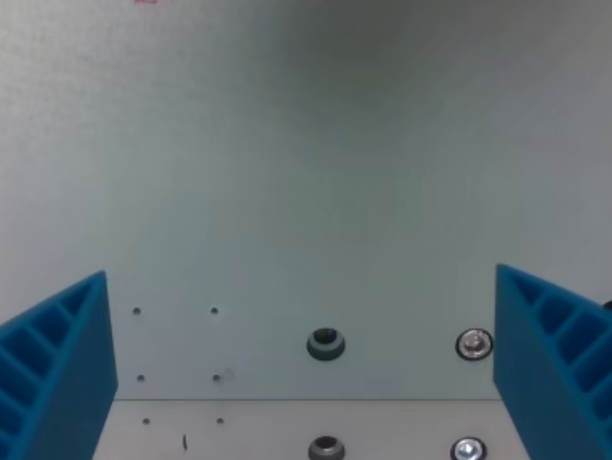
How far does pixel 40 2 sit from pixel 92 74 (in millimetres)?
35

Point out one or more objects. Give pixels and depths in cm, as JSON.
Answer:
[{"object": "pale grey metal table plate", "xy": [289, 117], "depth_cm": 41.5}]

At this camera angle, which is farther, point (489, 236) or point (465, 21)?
point (489, 236)

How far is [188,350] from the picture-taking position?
0.458 metres

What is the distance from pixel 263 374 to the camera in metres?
0.464

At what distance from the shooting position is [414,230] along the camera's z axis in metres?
0.436

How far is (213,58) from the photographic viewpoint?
40.4 cm

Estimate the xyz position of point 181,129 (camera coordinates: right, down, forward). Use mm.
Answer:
(-53, -43, 416)

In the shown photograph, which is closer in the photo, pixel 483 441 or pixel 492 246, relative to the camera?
pixel 492 246

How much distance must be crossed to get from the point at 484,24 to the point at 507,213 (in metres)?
0.085

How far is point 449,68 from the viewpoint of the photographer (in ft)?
1.338

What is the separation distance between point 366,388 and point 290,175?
0.376 feet

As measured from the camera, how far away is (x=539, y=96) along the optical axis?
1.357 feet

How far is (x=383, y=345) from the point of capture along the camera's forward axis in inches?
18.05

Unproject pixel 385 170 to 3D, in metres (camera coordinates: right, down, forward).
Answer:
(0.035, -0.026, 0.425)

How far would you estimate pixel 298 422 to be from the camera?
0.475m

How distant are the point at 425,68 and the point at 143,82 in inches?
4.65

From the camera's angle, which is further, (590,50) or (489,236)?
(489,236)
